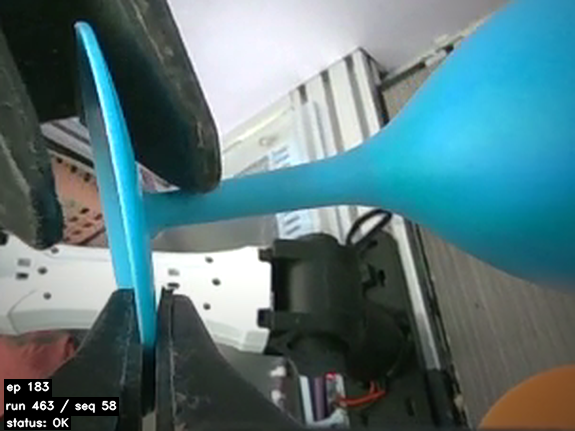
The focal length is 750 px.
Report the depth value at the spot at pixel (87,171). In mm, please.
~841 mm

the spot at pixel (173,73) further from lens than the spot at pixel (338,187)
no

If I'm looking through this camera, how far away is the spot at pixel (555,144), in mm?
~139 mm

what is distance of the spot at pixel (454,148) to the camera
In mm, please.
~148 mm

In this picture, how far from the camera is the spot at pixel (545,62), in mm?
~140 mm

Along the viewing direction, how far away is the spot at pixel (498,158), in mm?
~144 mm

